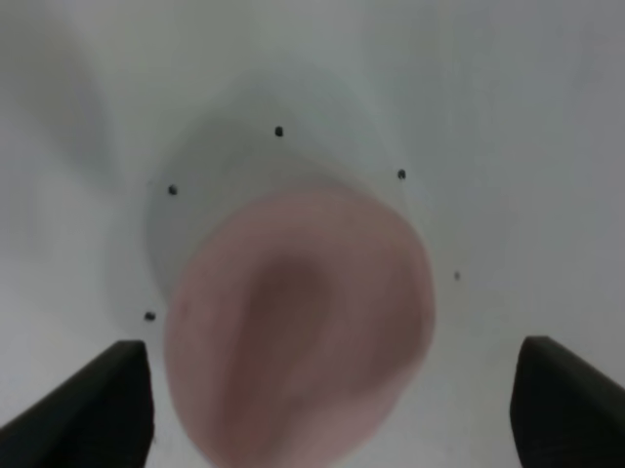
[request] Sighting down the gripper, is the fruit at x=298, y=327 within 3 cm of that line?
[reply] Yes
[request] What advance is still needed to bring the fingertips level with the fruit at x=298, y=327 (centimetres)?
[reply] ~4.2 cm
